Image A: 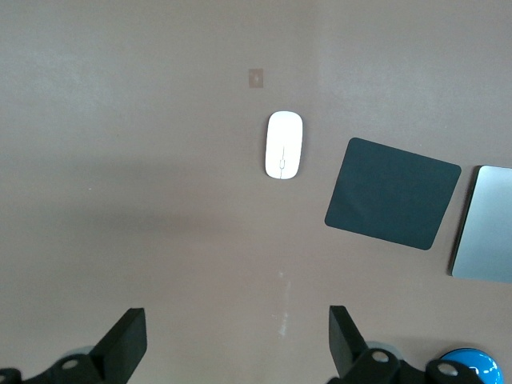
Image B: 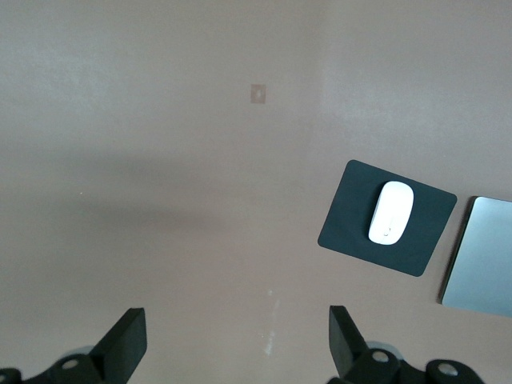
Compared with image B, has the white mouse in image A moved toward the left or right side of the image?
left
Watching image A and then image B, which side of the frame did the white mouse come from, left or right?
left
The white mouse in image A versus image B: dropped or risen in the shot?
risen
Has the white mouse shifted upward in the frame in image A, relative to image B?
yes
